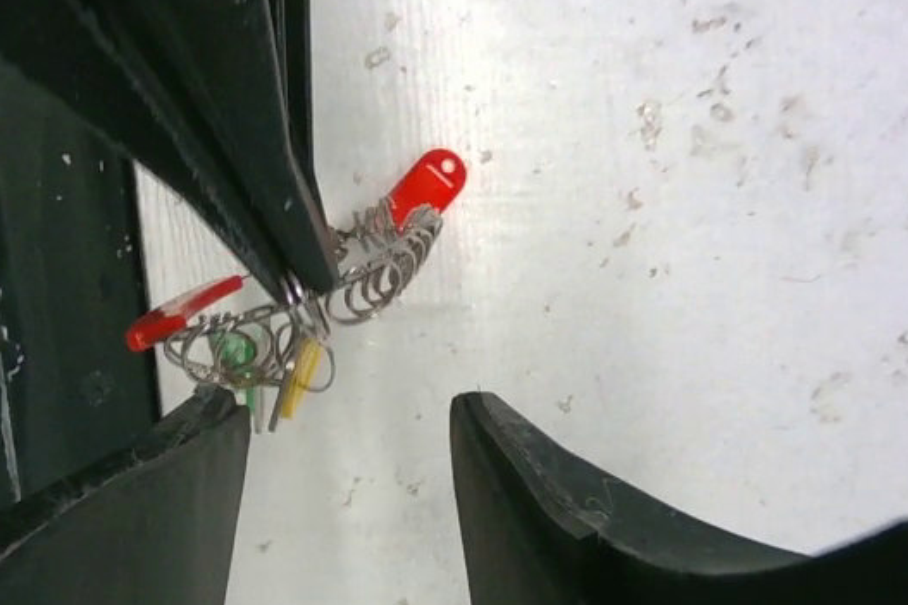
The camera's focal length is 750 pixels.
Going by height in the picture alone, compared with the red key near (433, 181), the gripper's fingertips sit lower.
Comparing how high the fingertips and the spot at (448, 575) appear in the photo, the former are higher.
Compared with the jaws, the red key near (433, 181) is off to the right.
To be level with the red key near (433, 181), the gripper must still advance 0.17 m.
